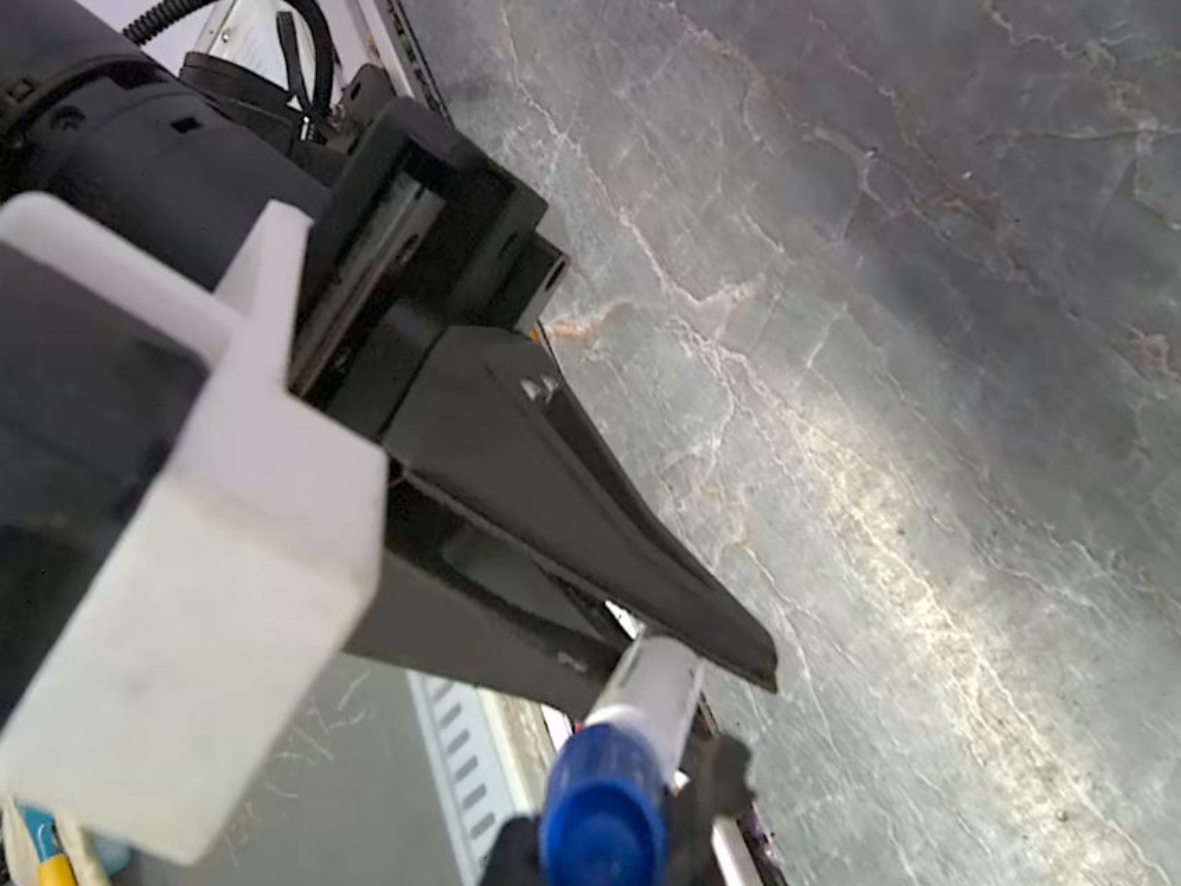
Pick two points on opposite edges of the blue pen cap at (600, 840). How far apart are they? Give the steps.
Physical size ≈ 1.1 cm
Edge pixels: (540, 840), (665, 840)
Size in the image = 665 − 540 = 125 px
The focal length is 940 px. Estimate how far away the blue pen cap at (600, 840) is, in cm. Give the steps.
Depth = focal length × physical size ÷ size in the image = 940 × 1.1 ÷ 125 = 8.3 cm
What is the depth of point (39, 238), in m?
0.09
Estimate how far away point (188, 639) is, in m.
0.08
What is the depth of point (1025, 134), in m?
0.27
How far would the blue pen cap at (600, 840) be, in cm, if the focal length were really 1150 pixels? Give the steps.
Depth = focal length × physical size ÷ size in the image = 1150 × 1.1 ÷ 125 = 10.1 cm
